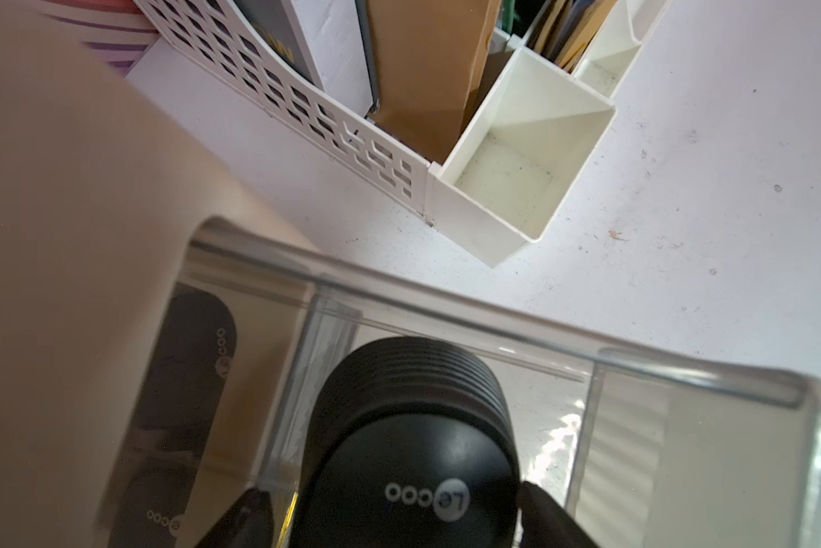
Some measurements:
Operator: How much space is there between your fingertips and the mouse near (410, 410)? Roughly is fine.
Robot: 3 cm.
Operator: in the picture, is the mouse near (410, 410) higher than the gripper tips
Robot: Yes.
